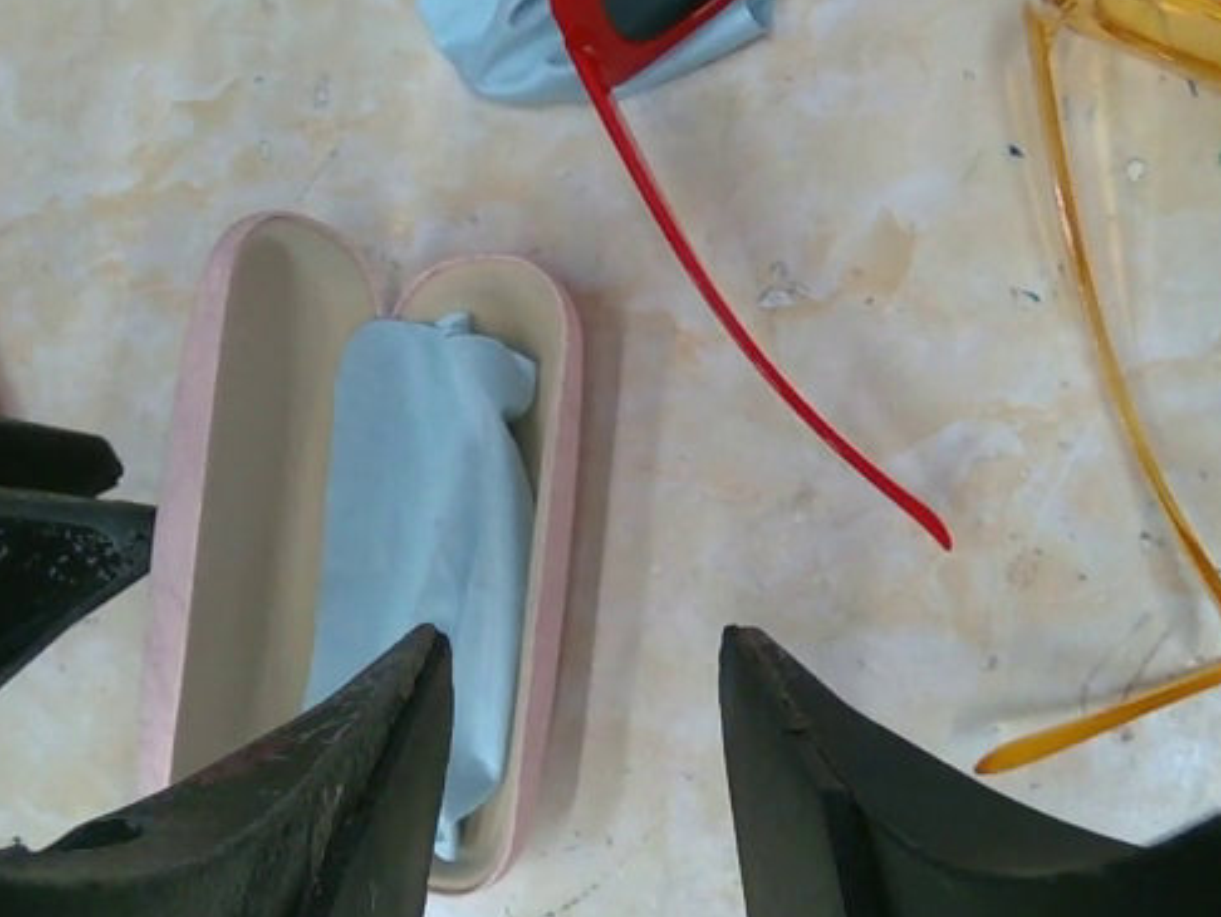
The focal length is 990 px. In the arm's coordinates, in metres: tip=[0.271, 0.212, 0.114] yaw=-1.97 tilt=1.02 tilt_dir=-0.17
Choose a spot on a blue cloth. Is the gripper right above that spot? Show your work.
Blue cloth: at (483, 11)
Where the gripper would land: (737, 632)
Gap right in the image ≈ -0.067 m
Gap up in the image ≈ 0.169 m
Image right, in the arm's axes = (cos(yaw), sin(yaw)) = (cos(-1.97), sin(-1.97)) = (-0.389, -0.921)
Image up, in the arm's axes = (-sin(yaw), cos(yaw)) = (0.921, -0.389)
Move = gap right × image right + gap up × image up = -0.067 × (-0.389, -0.921) + 0.169 × (0.921, -0.389) = (0.182, -0.004) m
Target = tip + move = (0.271, 0.212) + (0.182, -0.004) = (0.453, 0.208) m
Length of the move = √(0.182² + (-0.004)²) = 0.182 m
Lined up (within 0.02 m)? 0.182 ≥ 0.02, so no
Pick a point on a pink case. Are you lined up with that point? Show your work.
Pink case: at (282, 302)
Where the gripper would land: (737, 632)
Gap right in the image ≈ -0.114 m
Gap up in the image ≈ 0.085 m
Image right, in the arm's axes = (cos(yaw), sin(yaw)) = (cos(-1.97), sin(-1.97)) = (-0.389, -0.921)
Image up, in the arm's axes = (-sin(yaw), cos(yaw)) = (0.921, -0.389)
Move = gap right × image right + gap up × image up = -0.114 × (-0.389, -0.921) + 0.085 × (0.921, -0.389) = (0.123, 0.072) m
Target = tip + move = (0.271, 0.212) + (0.123, 0.072) = (0.394, 0.284) m
Length of the move = √(0.123² + 0.072²) = 0.143 m
Lined up (within 0.02 m)? 0.143 ≥ 0.02, so no
